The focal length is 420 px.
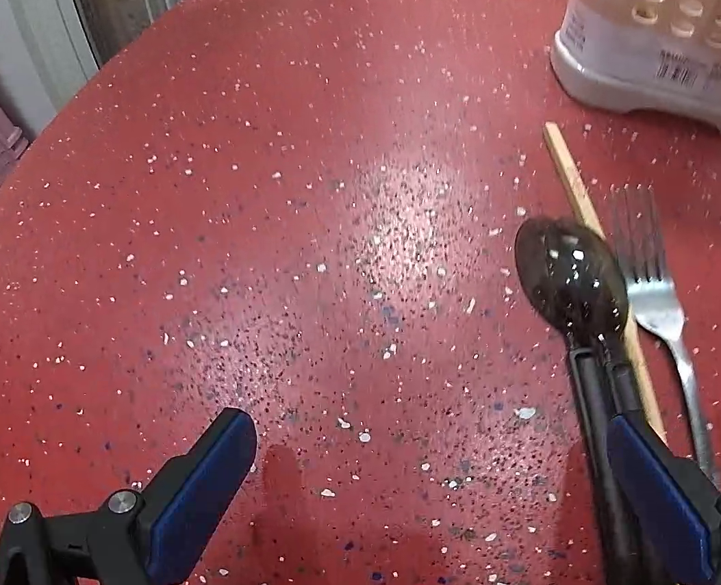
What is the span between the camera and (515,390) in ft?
0.42

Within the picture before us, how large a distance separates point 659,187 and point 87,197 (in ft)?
1.02

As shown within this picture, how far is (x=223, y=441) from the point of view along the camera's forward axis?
97 mm

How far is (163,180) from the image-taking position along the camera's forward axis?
200 millimetres

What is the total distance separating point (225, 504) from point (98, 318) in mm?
113

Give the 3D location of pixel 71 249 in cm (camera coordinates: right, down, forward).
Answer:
(-15.4, -2.2, 18.4)

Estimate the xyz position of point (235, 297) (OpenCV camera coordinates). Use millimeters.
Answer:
(-48, 2, 157)

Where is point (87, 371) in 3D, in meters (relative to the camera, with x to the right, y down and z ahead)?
(-0.115, 0.032, 0.147)

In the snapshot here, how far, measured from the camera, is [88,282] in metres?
0.17

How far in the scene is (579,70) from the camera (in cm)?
19.4

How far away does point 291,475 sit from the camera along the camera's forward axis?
12.2 cm

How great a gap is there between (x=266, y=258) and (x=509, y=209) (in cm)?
10.2

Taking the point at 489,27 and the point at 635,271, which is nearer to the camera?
the point at 635,271

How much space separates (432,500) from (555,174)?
15.1 cm

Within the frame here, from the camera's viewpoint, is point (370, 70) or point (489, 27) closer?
point (370, 70)

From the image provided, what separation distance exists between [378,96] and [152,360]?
17.6cm

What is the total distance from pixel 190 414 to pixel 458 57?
0.25 metres

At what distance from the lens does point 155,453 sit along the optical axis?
0.421 ft

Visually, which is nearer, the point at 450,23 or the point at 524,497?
the point at 524,497

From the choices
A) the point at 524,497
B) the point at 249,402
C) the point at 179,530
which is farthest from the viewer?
the point at 249,402

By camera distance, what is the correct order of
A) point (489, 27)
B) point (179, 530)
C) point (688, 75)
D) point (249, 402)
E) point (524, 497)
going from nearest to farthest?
point (179, 530)
point (524, 497)
point (249, 402)
point (688, 75)
point (489, 27)

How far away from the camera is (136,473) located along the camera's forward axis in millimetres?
125

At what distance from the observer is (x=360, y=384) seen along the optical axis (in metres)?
0.14
